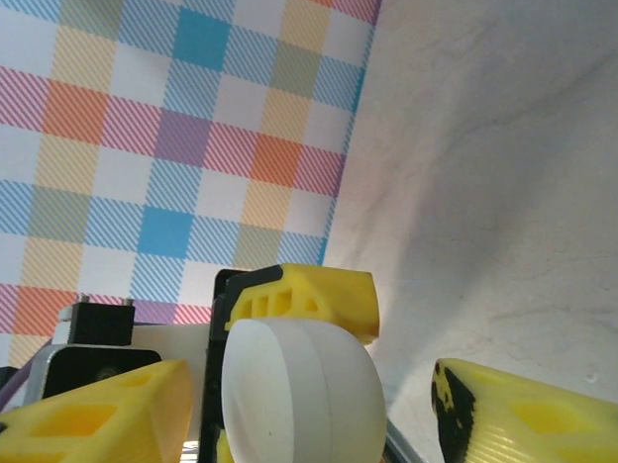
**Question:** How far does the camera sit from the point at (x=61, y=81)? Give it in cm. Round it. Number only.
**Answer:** 63

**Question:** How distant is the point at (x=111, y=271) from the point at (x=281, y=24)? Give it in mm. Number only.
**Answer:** 549

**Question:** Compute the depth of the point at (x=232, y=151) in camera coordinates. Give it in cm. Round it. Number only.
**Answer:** 72

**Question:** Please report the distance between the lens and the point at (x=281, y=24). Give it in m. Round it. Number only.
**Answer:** 0.72

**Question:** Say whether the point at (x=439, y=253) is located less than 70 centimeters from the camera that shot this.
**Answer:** Yes

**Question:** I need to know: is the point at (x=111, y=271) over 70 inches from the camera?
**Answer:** No

